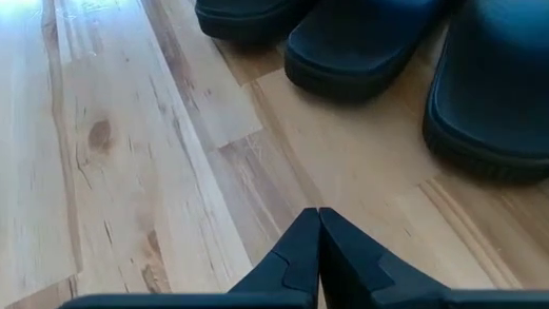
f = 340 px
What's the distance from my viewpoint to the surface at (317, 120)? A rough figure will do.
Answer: Approximately 23 cm.
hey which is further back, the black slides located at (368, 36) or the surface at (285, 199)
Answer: The black slides located at (368, 36).
